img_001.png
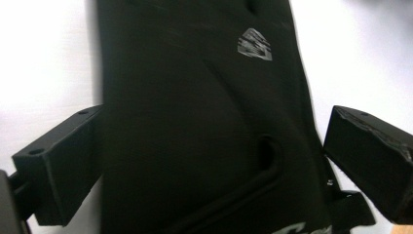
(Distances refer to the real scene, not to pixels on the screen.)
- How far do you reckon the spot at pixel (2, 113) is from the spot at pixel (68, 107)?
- 0.027 metres
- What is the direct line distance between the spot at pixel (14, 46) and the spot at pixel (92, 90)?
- 0.047 metres
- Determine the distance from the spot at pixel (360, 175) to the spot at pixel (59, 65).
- 0.137 metres
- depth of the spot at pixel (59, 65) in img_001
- 0.107 metres
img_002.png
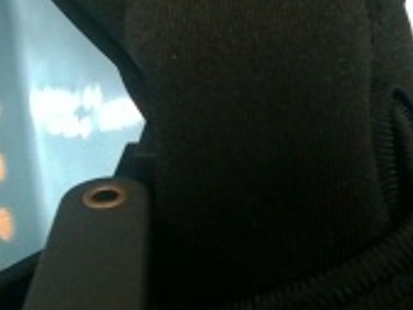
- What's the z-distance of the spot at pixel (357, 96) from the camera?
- 0.071 metres
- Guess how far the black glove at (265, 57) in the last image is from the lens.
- 0.071 metres
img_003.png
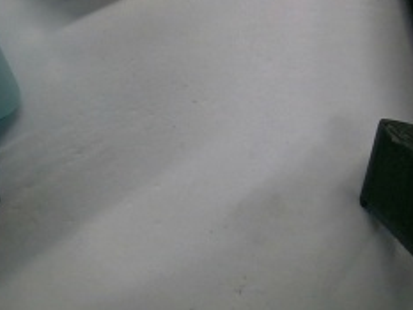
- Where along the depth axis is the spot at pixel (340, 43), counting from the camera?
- 0.124 metres
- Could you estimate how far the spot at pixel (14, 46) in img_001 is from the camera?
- 0.106 metres
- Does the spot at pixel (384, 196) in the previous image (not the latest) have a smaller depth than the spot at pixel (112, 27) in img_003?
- yes
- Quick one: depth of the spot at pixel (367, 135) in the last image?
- 0.112 metres
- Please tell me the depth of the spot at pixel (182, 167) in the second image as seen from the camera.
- 0.075 metres
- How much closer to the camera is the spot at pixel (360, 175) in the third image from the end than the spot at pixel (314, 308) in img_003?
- 0.028 metres
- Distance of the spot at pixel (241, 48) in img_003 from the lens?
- 0.118 metres
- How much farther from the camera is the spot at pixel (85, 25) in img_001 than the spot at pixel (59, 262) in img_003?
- 0.025 metres
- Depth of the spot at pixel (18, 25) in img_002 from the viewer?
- 0.157 metres
